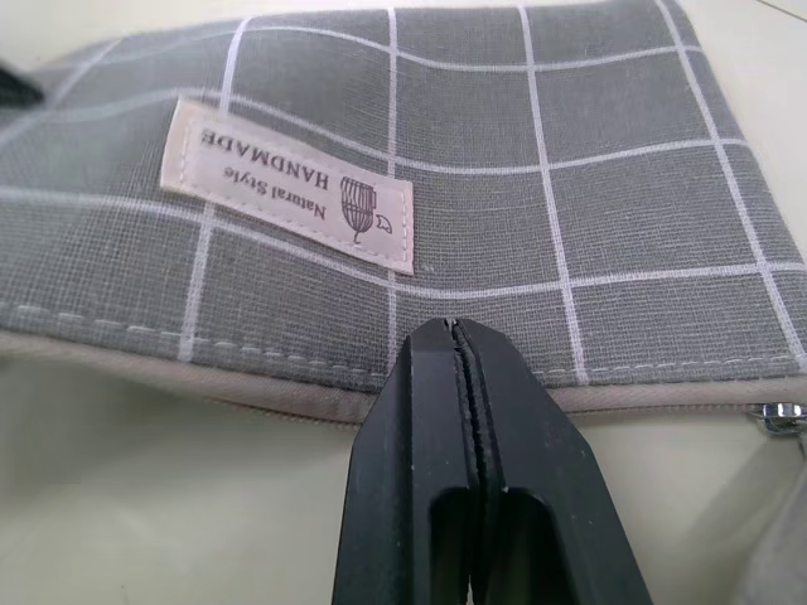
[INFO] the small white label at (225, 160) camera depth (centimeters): 9.7
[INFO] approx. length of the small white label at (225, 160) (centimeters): 5.2
